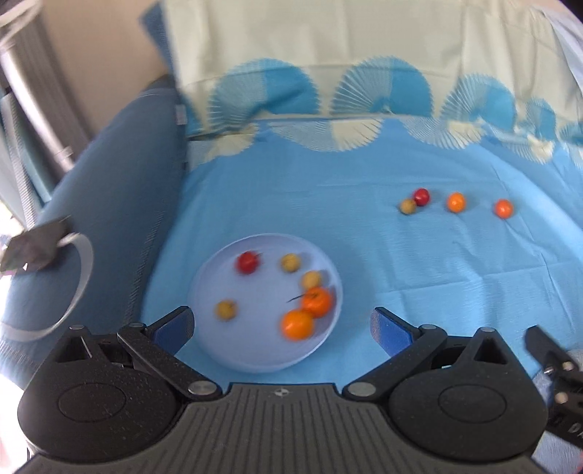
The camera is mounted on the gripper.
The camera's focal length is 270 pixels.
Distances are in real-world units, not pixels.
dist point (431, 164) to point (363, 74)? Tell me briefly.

Around 25.5 centimeters, point to point.

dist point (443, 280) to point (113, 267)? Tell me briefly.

Around 45.7 centimeters, point to point.

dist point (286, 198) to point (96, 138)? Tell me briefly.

Around 41.8 centimeters, point to point.

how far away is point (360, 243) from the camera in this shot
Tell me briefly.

Looks like 40.0 centimeters.

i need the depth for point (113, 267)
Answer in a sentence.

I'd say 31.1 centimeters.

